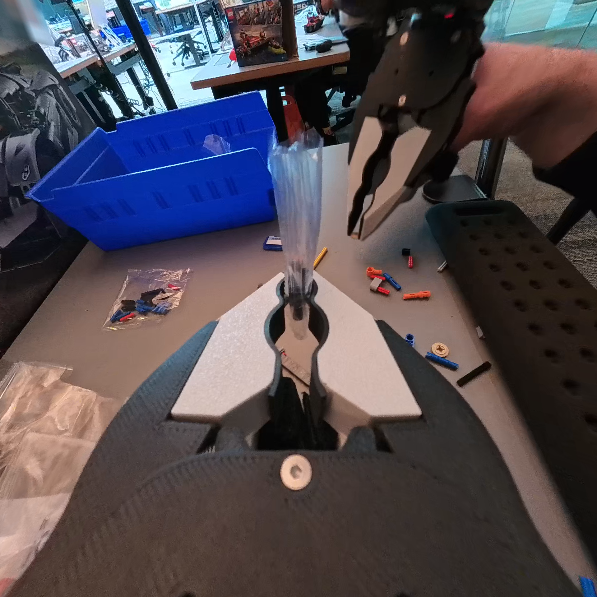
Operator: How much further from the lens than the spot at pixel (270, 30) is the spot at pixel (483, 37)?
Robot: 1665 millimeters
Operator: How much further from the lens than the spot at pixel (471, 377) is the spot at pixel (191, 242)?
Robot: 165 millimeters
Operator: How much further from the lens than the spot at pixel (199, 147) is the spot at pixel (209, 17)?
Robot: 3599 millimeters
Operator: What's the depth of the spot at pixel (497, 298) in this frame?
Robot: 209 millimeters
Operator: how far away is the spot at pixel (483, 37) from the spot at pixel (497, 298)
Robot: 4277 millimeters
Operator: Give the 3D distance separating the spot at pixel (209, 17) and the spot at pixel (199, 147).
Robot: 5726 millimeters
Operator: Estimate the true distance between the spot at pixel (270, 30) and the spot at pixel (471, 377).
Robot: 1546 millimeters
